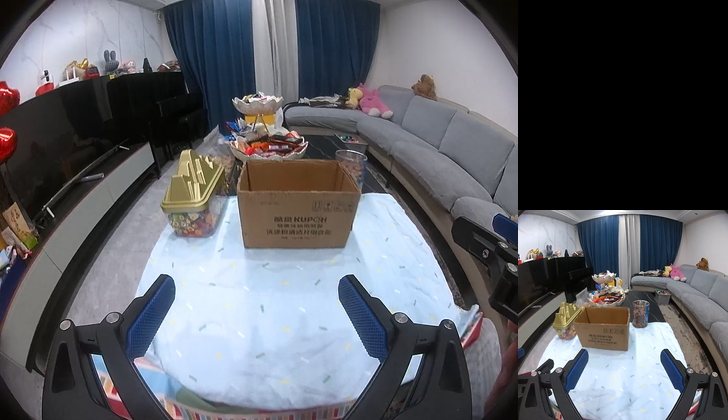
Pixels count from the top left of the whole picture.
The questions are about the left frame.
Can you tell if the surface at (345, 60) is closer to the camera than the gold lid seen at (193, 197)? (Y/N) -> N
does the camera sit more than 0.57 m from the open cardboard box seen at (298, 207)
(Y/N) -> N
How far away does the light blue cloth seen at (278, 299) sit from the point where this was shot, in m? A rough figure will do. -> 0.34
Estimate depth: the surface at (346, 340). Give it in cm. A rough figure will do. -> 26
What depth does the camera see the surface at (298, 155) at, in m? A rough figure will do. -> 0.62
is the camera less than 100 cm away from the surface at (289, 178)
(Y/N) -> Y
